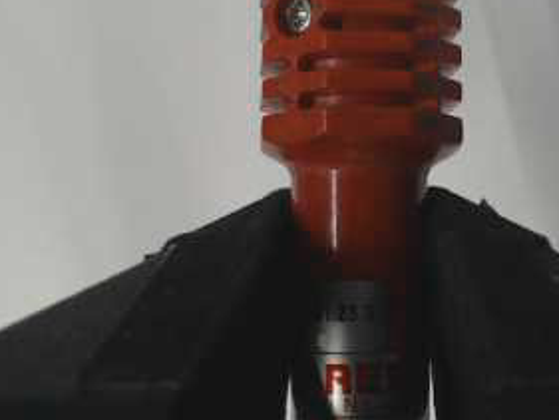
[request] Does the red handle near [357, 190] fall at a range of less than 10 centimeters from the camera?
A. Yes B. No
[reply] B
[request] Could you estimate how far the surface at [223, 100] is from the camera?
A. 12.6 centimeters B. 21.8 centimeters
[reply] B
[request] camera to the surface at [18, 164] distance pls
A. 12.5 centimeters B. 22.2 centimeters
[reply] B
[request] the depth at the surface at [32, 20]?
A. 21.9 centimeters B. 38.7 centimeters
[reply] A
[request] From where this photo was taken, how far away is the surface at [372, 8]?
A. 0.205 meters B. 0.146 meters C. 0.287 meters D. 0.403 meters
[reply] B
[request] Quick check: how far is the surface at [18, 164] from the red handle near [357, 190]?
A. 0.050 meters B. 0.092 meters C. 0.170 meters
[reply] B
